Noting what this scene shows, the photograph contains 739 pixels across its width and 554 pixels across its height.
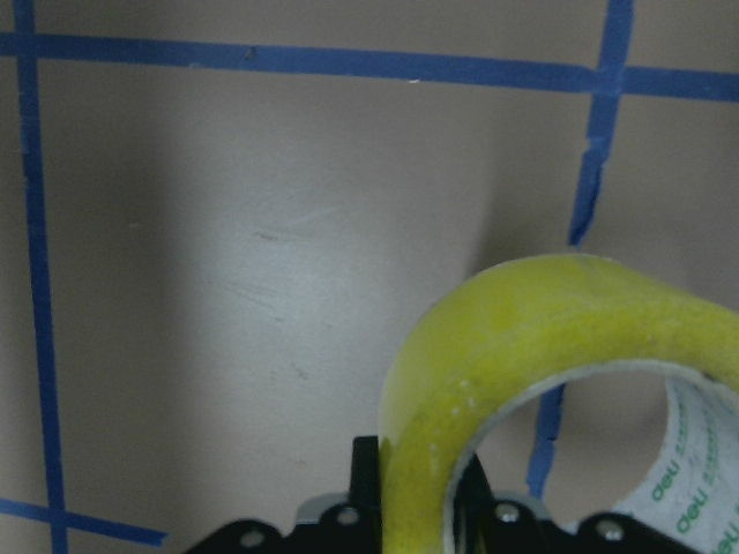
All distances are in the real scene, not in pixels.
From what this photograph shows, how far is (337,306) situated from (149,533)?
163 mm

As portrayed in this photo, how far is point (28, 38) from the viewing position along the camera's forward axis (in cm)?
22.8

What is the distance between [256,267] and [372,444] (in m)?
0.11

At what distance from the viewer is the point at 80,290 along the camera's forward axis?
0.25 metres

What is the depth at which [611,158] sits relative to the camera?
20.2 centimetres

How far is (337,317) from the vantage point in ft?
0.77

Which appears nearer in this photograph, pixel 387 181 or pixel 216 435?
pixel 387 181

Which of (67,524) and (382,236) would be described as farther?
(67,524)

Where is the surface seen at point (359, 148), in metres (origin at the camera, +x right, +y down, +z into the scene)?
(-0.005, -0.053, 0.217)

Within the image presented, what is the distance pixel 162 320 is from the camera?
24.8 cm

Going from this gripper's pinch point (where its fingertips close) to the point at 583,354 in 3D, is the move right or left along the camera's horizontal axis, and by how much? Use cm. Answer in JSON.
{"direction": "right", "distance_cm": 3.2}

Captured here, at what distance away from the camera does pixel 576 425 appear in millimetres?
227

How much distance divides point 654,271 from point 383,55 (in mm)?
134

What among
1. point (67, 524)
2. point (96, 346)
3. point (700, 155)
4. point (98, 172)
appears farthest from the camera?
point (67, 524)

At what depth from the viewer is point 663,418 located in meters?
0.22

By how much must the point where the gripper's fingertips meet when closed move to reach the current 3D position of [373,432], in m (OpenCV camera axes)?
(-0.011, 0.012, 0.083)

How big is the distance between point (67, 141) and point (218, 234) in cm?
7.9

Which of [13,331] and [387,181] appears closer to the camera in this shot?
[387,181]

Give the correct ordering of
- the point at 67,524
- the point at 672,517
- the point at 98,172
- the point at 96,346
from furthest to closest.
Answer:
1. the point at 67,524
2. the point at 96,346
3. the point at 98,172
4. the point at 672,517

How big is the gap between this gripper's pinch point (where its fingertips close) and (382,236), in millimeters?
98

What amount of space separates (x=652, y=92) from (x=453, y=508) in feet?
0.54

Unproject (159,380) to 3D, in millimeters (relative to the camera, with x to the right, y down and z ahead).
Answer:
(-101, 48, 255)

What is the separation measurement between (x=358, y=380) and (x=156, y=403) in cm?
10.1

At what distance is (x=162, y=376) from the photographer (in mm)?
255

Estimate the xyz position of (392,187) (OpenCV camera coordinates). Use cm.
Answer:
(0.9, -3.7, 21.8)

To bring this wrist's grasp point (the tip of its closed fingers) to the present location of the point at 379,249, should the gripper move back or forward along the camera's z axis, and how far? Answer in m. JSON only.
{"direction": "forward", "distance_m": 0.064}

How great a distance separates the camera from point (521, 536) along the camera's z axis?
0.10m
